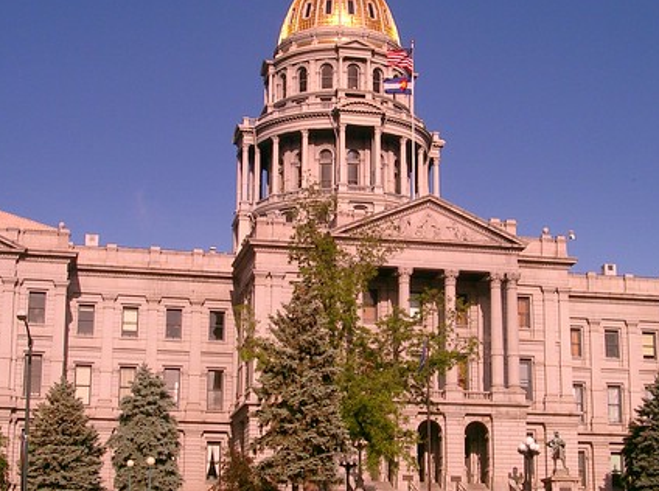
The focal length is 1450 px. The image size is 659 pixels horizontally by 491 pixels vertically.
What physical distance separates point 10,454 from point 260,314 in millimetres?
15459

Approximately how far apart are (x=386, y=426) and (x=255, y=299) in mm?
17200

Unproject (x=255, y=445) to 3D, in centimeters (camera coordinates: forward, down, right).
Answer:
(6274, 859, -317)

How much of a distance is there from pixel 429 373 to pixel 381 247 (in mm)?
12702

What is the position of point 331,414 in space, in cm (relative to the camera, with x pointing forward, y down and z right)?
(6047, 700, 10)

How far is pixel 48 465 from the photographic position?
7237 centimetres

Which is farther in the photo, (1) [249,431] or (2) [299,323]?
(1) [249,431]

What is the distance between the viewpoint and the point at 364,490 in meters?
68.8

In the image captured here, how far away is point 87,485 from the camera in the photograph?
72817mm

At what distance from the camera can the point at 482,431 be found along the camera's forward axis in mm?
79429

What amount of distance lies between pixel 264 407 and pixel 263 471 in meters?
2.63

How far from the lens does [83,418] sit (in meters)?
74.2

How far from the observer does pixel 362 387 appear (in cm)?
6439

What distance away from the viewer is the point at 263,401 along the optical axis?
209 ft

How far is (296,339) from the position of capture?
61633 mm

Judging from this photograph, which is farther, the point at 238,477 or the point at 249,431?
the point at 249,431

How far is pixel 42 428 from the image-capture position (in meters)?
73.1

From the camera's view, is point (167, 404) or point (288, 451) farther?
point (167, 404)

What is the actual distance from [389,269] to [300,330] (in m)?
18.6

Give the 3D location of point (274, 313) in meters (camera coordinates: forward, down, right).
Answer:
(79.79, 3.70, -3.02)

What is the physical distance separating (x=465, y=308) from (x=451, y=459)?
8092 mm
